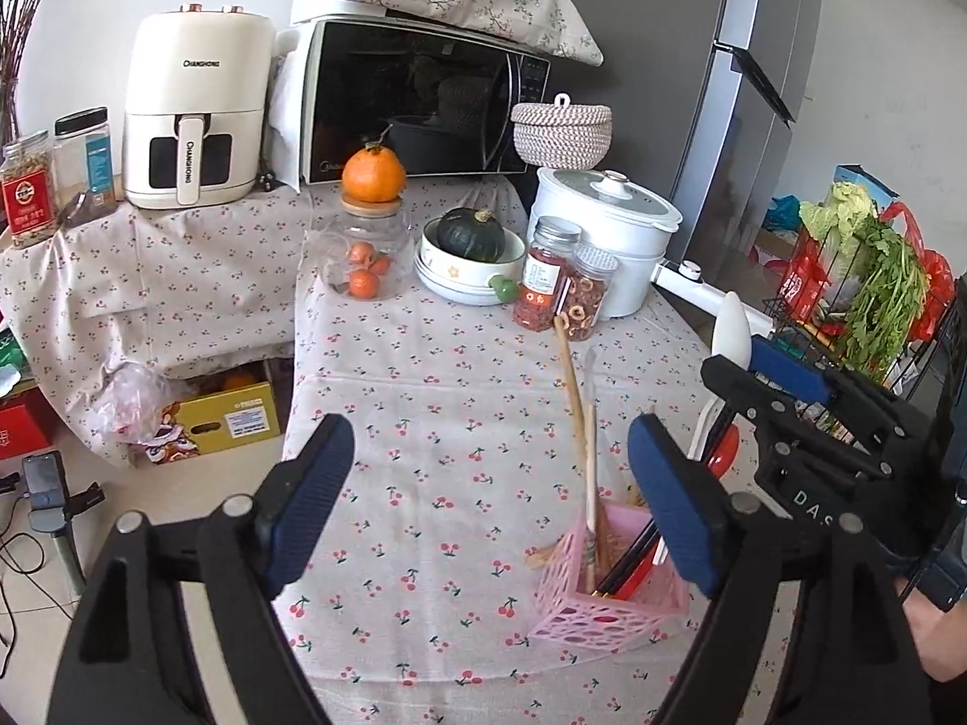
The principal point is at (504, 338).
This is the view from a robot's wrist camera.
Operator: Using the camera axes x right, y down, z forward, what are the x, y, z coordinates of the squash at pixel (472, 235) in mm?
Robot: [-23, -103, 555]
